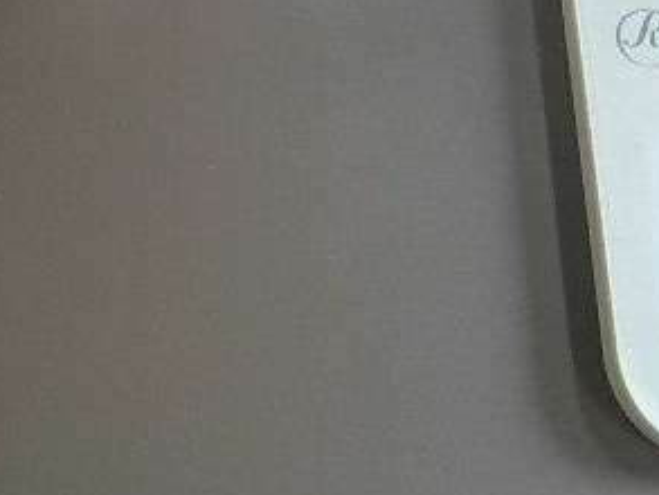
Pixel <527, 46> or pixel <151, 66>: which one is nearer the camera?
pixel <151, 66>
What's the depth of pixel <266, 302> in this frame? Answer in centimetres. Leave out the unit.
35.4
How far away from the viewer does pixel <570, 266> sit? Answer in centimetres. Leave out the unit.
40.5
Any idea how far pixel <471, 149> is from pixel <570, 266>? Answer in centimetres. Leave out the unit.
5.7
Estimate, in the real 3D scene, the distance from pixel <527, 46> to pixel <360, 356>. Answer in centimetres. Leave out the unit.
15.1
